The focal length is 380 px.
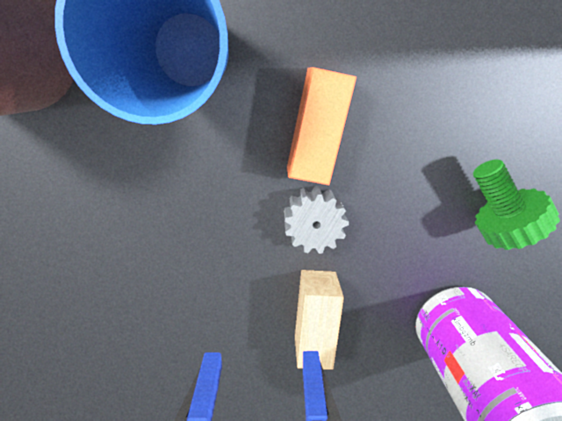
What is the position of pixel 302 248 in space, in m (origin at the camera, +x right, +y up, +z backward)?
(0.017, -0.030, -0.294)

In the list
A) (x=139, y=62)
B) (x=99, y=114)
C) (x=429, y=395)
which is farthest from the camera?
(x=429, y=395)

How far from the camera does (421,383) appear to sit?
0.34m

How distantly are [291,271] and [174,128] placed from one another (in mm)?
140

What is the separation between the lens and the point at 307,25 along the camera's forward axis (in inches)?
9.45

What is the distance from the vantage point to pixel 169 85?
0.23m

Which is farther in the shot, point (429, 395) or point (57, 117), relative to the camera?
point (429, 395)

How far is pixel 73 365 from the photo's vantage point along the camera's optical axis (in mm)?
328

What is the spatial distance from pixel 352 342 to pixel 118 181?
0.23 metres

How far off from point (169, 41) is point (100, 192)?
11.8 cm

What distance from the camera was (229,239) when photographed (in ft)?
0.95

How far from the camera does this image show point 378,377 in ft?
1.11

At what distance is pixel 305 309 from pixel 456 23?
21.6 cm

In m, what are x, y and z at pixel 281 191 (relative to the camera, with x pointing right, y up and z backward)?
(0.000, 0.014, -0.277)

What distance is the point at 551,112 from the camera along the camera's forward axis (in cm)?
26.2

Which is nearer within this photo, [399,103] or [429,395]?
[399,103]

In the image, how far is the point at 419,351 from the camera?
0.33m
